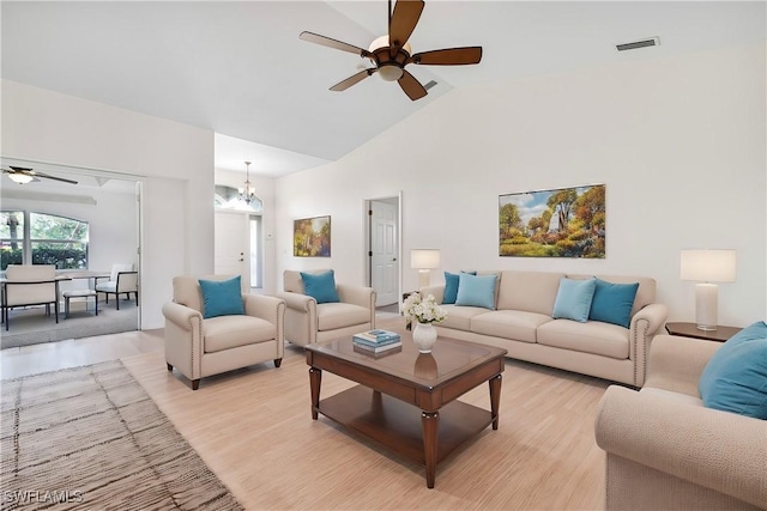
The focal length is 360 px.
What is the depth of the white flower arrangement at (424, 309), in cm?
223.2
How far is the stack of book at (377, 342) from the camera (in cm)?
238.9
